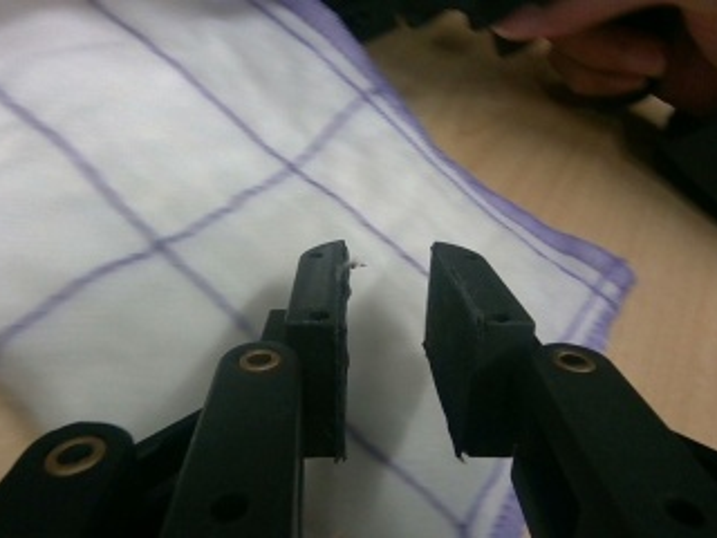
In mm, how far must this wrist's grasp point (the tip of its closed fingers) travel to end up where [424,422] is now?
30

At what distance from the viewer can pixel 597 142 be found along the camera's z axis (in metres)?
0.20

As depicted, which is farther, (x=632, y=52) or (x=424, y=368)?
(x=632, y=52)

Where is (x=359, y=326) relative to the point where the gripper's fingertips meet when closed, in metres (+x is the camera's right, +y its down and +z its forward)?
(-0.006, 0.007, 0.010)

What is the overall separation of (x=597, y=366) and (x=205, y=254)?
0.09 m

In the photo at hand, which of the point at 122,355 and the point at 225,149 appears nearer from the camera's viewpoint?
the point at 122,355

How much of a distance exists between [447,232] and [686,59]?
0.344 feet

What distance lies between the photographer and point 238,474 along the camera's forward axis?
5.2 cm

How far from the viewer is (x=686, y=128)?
0.19 m

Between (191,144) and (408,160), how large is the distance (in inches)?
2.66

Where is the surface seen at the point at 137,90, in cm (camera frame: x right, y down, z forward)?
(-6.4, -5.2, 13.9)

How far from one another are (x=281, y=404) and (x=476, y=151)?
13.8cm

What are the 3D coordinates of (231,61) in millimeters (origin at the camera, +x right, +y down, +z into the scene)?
(-40, -65, 152)

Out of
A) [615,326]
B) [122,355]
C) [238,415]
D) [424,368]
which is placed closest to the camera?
[238,415]

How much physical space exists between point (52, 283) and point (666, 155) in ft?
0.77

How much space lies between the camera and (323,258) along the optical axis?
96 mm

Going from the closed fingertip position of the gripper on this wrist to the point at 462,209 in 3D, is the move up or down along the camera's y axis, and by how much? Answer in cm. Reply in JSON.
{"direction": "up", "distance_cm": 2.6}

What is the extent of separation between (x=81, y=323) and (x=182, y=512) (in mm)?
72

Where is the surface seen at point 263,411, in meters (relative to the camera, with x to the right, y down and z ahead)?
(-0.012, 0.018, 0.061)

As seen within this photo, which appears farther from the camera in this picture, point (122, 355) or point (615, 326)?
point (615, 326)

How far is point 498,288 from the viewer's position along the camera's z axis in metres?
0.08

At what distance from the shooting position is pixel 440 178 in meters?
0.16

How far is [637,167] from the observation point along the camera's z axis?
202mm

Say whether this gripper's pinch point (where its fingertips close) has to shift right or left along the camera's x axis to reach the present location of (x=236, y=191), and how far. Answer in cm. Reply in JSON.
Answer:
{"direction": "left", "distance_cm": 4.0}

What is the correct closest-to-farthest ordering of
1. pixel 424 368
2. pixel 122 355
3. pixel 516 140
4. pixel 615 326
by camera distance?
pixel 122 355
pixel 424 368
pixel 615 326
pixel 516 140

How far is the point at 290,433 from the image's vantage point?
58 millimetres

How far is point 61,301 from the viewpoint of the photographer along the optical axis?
0.10 metres
